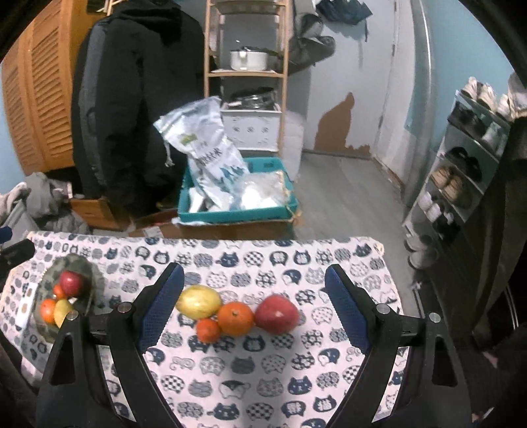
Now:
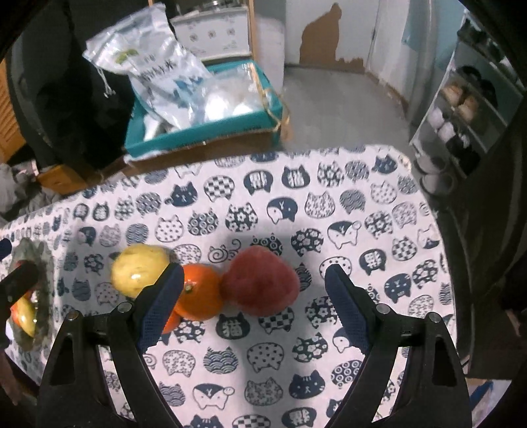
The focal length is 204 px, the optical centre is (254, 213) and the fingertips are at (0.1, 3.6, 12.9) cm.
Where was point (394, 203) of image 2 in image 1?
[366, 275]
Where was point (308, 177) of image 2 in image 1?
[309, 258]
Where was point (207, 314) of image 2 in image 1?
[240, 333]
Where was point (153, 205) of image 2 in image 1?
[207, 262]
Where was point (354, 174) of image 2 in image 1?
[340, 257]
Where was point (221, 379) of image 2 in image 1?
[242, 377]
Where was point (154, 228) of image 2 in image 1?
[206, 277]
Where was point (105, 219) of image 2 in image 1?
[165, 263]
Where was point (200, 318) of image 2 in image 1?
[234, 336]
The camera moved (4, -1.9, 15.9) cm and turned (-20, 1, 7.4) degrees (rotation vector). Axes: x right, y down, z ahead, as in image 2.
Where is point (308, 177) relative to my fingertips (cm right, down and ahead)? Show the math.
Same point in image 1: (309, 258)
Lens distortion: small
Without the rotation = (309, 258) rotated by (20, -1, -7.4) degrees = (305, 179)
Disparity in x = 305 - 308 = -3 px, too small to triangulate
Depth by eye ≈ 26.5 cm
Right of the camera ≈ 7.2 cm
Down from the camera ≈ -4.7 cm
Offset = (right, down, depth) - fingertips = (7.2, -4.7, 26.5) - (0.1, 3.6, 12.9) = (7.1, -8.3, 13.6) cm
Between the fingers? no
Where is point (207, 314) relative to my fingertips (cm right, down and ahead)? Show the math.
Same point in image 1: (240, 333)
Lens distortion: too large to triangulate
Depth by eye ≈ 17.9 cm
Right of the camera ≈ -4.6 cm
Down from the camera ≈ 10.0 cm
Offset = (right, down, depth) - fingertips = (-4.6, 10.0, 17.9) - (0.1, 3.6, 12.9) = (-4.7, 6.4, 5.0) cm
Between the fingers? no
